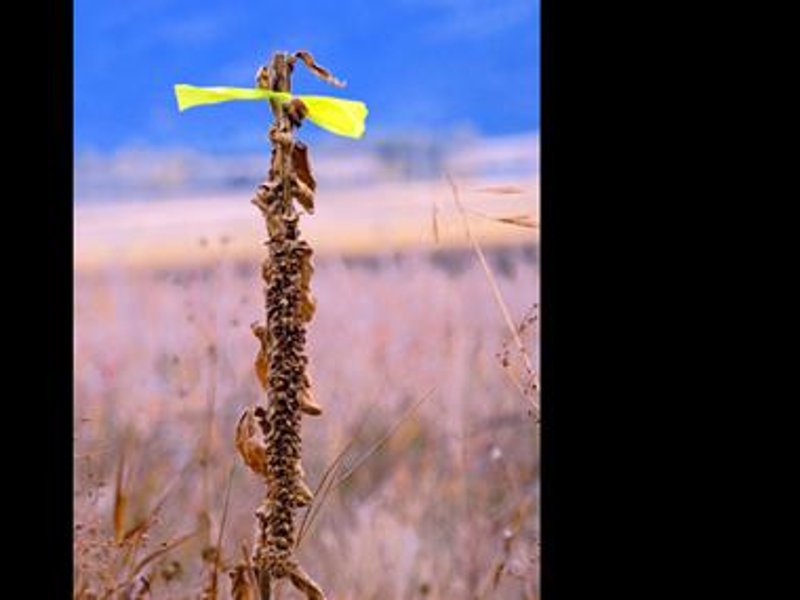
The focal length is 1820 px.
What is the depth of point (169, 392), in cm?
154.5
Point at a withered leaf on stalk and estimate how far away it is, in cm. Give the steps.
Location: (262, 356)
Edge pixels: (257, 323), (266, 390)
Size in pixels = √((266 - 257)² + (390 - 323)²) = 68 px
True size ≈ 5.6 cm
Depth = focal length · true size / size in pixels = 1820 · 5.6 / 68 = 149.9 cm
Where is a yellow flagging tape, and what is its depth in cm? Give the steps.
Location: (314, 104)
Edge pixels: (175, 87), (365, 116)
Size in pixels = √((365 - 175)² + (116 - 87)²) = 192 px
True size ≈ 15.9 cm
Depth = focal length · true size / size in pixels = 1820 · 15.9 / 192 = 150.7 cm
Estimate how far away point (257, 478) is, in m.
1.526
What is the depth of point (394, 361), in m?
1.546
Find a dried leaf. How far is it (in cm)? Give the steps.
Location: (249, 445)
Edge pixels: (245, 409), (260, 474)
Size in pixels = √((260 - 245)² + (474 - 409)²) = 67 px
True size ≈ 5.5 cm
Depth = focal length · true size / size in pixels = 1820 · 5.5 / 67 = 149.4 cm
